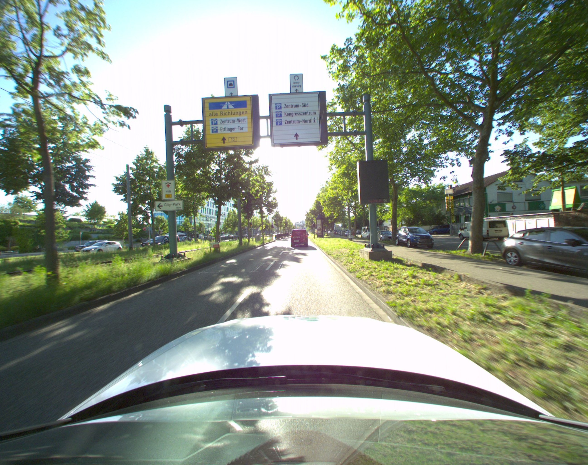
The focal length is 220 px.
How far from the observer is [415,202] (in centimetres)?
4121

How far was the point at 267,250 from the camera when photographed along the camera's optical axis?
1844 cm

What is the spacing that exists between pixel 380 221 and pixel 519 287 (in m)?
73.2

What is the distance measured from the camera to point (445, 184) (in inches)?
1640

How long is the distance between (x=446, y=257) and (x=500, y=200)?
112ft

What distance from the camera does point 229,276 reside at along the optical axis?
7.82 m

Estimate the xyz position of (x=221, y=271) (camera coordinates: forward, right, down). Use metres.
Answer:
(8.84, -3.08, 1.59)

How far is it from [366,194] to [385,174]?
1254 millimetres

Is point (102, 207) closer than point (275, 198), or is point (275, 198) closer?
point (275, 198)

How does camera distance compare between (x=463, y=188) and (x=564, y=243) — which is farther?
(x=463, y=188)

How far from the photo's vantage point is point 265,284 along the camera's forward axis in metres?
6.58

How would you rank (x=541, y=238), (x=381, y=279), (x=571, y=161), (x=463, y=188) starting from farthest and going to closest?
1. (x=463, y=188)
2. (x=571, y=161)
3. (x=541, y=238)
4. (x=381, y=279)

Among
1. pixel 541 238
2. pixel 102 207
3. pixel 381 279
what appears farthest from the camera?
pixel 102 207

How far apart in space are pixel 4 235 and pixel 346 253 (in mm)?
55459

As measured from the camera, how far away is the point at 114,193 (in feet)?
75.8

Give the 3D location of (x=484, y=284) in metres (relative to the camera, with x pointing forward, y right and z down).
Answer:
(4.67, 3.95, 1.12)

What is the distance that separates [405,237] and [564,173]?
12.5 metres

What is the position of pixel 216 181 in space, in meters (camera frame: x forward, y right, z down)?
(12.88, -4.79, -2.87)

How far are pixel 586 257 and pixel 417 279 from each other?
460cm

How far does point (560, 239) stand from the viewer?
7.70 metres

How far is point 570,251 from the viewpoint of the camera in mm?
6182

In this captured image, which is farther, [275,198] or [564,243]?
[275,198]

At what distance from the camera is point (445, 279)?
5654 mm
